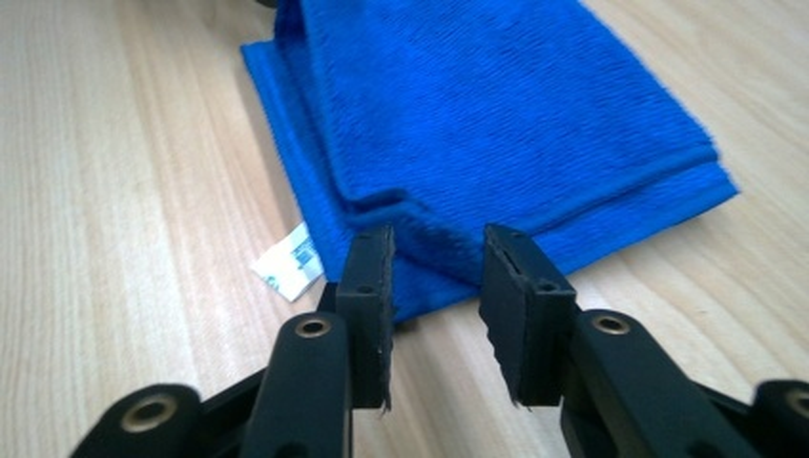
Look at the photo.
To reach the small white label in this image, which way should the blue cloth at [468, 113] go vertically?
down
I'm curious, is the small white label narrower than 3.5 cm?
yes
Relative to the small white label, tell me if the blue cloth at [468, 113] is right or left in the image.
right
